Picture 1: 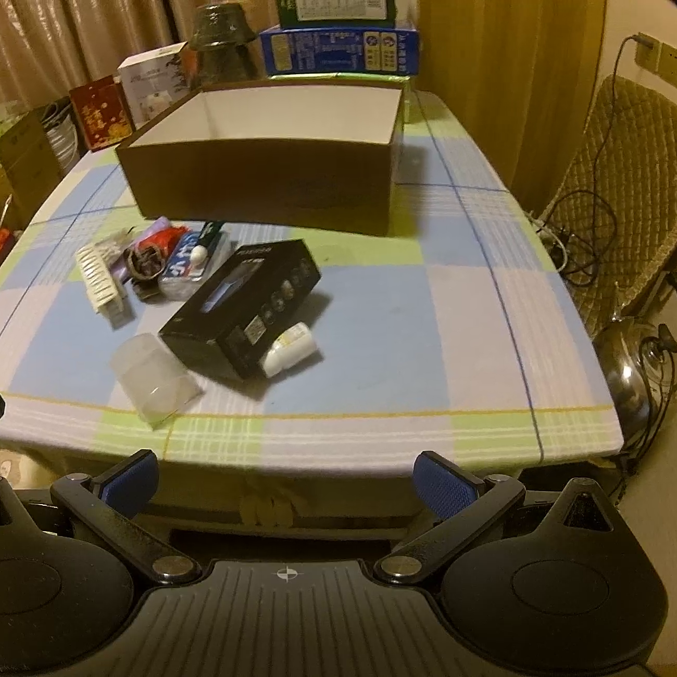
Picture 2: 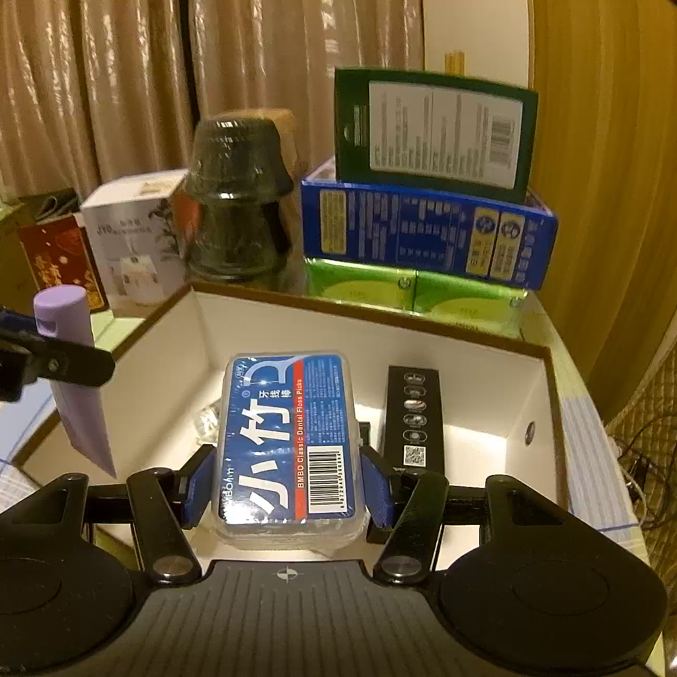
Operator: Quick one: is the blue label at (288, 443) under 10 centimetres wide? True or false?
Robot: True.
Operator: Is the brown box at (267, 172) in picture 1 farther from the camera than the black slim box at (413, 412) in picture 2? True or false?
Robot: True.
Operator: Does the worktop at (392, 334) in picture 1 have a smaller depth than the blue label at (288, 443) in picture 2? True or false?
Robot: False.
